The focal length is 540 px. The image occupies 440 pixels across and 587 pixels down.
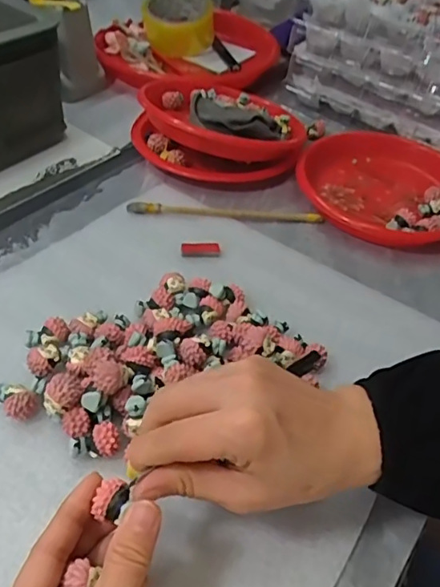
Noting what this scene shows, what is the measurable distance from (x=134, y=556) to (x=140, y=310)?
0.195 metres

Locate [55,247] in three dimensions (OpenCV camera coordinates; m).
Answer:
(-0.141, -0.039, 0.463)

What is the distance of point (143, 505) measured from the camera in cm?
24.6

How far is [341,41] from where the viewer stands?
0.608 m

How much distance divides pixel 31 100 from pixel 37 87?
0.55 inches

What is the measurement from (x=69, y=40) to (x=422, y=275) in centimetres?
47.1

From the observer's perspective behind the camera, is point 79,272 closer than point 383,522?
No

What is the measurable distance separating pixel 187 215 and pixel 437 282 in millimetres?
231

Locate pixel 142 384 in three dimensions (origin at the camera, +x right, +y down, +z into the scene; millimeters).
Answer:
(-49, 57, 341)

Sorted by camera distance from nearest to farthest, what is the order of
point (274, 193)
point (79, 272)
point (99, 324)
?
point (99, 324) < point (79, 272) < point (274, 193)

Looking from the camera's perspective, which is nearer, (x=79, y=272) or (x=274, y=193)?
(x=79, y=272)

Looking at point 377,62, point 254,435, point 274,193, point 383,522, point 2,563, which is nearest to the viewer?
point 254,435

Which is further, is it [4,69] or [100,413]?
[4,69]

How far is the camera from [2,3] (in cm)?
52.9

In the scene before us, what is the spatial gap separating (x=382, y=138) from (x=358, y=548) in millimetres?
444

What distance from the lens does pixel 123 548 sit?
240mm

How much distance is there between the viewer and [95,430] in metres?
0.325

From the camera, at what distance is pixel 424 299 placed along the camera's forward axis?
45.5 centimetres

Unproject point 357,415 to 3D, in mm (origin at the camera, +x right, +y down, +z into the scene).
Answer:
(70, 62, 278)

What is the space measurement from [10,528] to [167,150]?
15.22 inches

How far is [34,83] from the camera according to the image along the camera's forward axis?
51.7 cm

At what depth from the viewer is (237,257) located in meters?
0.464

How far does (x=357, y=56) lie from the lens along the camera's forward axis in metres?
0.609
